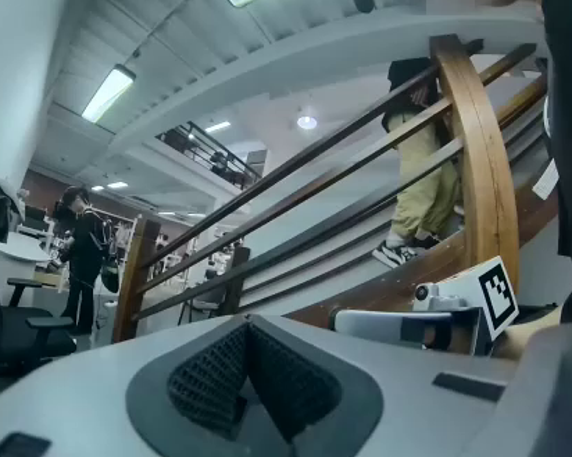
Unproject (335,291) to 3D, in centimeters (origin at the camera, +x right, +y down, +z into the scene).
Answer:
(55.6, 69.3, 233.8)

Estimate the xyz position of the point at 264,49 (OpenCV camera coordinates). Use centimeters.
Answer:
(-10.4, -130.2, 123.3)

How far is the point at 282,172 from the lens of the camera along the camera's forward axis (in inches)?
43.38

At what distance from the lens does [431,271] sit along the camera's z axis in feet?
2.553

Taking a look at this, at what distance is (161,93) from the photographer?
1.720 metres

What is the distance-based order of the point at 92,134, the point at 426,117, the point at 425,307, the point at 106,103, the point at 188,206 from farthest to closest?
the point at 188,206 > the point at 92,134 > the point at 106,103 > the point at 426,117 > the point at 425,307

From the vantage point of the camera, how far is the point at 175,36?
1.085 meters

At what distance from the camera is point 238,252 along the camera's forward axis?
2.764 meters

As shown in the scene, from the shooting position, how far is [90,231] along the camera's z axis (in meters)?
1.479

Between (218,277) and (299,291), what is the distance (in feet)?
5.028

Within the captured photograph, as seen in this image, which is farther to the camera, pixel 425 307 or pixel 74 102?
pixel 74 102

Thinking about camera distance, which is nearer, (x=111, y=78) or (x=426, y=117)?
(x=426, y=117)

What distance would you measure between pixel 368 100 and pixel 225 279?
4666 millimetres

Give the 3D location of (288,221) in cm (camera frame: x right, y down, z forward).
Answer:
(3.1, -9.5, 291.3)

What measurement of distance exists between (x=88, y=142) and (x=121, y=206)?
2.844m

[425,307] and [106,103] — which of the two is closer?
[425,307]

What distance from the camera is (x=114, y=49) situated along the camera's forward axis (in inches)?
41.75

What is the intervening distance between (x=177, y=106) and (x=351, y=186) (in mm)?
2228

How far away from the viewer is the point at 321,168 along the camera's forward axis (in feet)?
10.633

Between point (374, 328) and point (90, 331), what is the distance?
2720 mm

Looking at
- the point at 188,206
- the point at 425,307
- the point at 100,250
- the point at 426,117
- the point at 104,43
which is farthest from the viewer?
the point at 188,206

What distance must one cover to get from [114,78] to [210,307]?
9.144 feet

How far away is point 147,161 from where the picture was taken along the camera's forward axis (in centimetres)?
306.0
